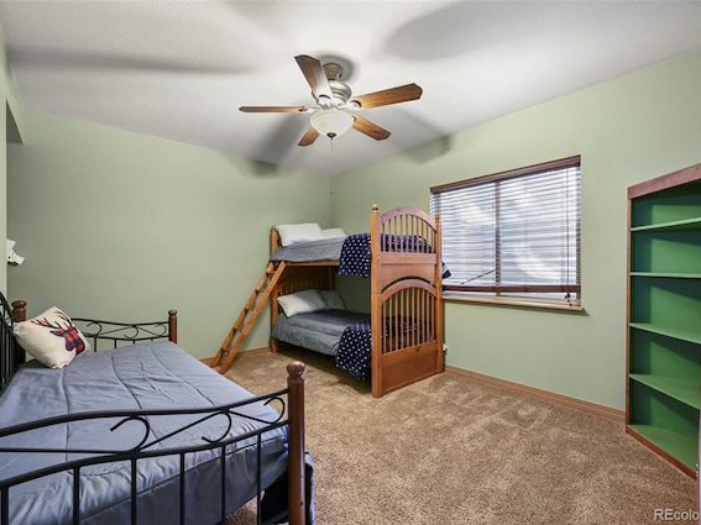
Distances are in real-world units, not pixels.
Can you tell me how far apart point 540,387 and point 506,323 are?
20.8 inches

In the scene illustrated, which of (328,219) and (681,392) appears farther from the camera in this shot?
(328,219)

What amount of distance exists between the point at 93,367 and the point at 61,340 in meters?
0.31

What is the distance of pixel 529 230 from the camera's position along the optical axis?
8.92ft

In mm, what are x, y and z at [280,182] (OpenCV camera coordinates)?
(-866, -981, 3923)

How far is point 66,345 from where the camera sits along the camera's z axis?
6.24 ft

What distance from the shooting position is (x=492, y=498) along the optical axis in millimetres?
1493

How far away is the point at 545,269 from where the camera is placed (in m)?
2.65

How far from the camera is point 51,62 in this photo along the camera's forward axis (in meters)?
1.87

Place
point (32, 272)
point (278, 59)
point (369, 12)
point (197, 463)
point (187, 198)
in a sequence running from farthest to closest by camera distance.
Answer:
point (187, 198)
point (32, 272)
point (278, 59)
point (369, 12)
point (197, 463)

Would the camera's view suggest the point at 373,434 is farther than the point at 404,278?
No

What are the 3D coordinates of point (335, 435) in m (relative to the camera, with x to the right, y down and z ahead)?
(-0.09, 1.07, 1.99)

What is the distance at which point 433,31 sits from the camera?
1.71m

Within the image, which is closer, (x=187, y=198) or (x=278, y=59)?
(x=278, y=59)

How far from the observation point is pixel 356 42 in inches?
70.1

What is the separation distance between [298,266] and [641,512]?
325 centimetres

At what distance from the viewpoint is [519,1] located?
154 cm

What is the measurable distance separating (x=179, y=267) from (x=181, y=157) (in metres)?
1.09

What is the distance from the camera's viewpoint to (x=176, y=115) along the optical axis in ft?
8.48

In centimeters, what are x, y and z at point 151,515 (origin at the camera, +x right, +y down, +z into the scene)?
(-57, 72, 90)

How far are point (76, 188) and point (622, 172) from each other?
4120mm

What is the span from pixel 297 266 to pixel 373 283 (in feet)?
5.06

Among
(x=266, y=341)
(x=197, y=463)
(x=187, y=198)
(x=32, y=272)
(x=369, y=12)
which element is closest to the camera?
(x=197, y=463)
